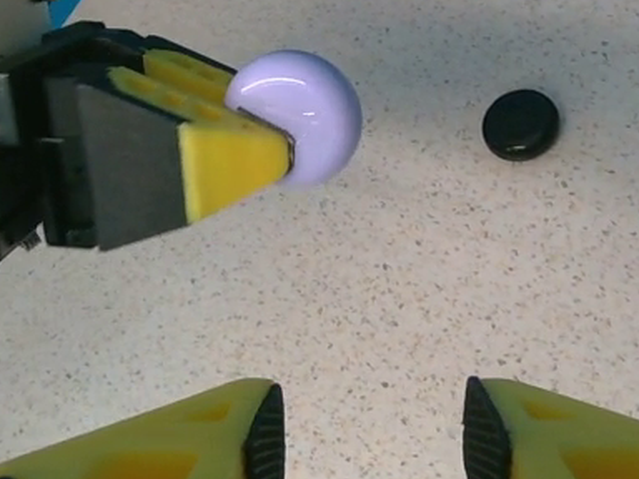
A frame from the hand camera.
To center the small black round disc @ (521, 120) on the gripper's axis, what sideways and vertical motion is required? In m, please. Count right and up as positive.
(+0.097, -0.083)

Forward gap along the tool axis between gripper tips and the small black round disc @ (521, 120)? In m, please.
0.314

